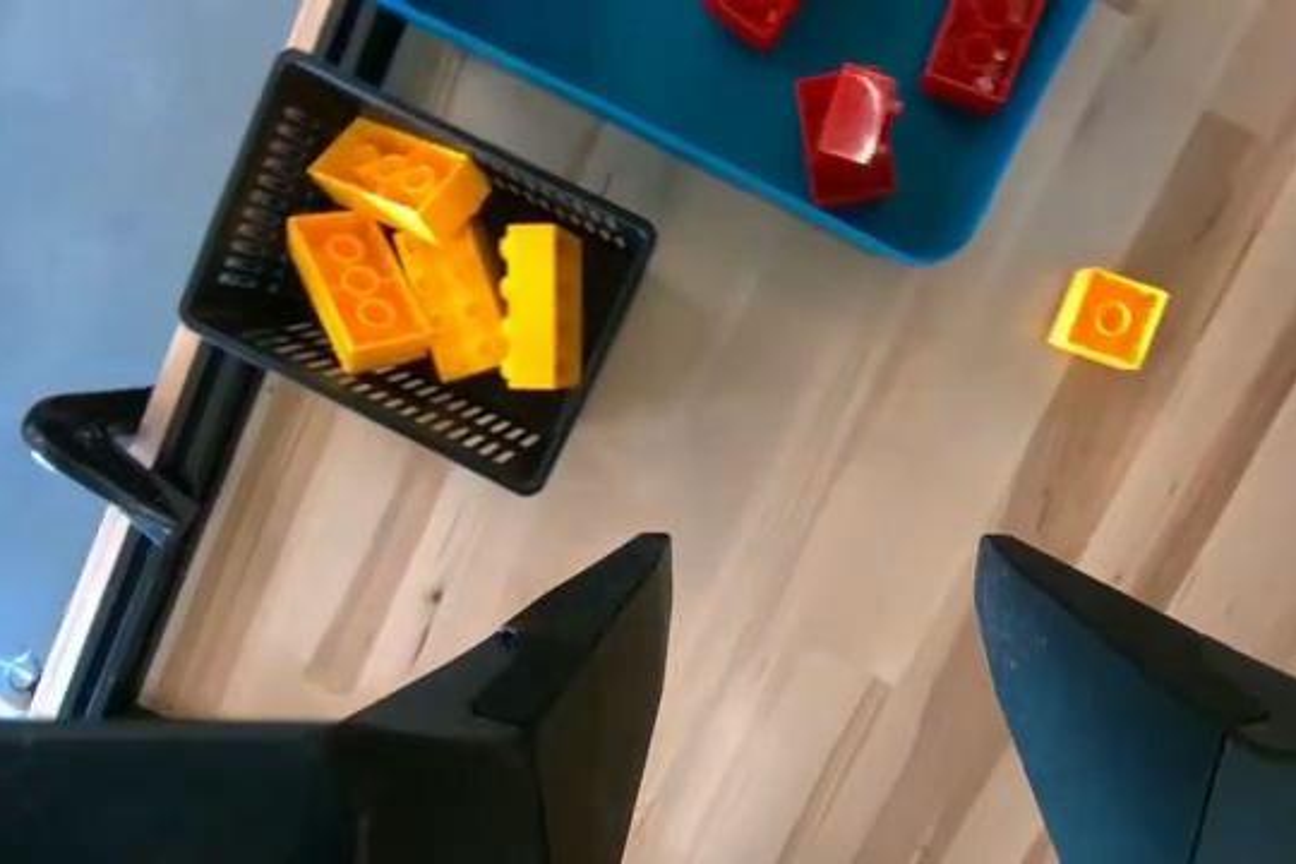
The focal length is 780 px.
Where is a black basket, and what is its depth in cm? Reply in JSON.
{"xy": [490, 428], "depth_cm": 32.6}
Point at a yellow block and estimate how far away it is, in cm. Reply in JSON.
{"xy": [402, 178], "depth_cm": 29.9}
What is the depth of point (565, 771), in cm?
6.7
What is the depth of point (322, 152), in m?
0.312
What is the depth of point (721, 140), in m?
0.328
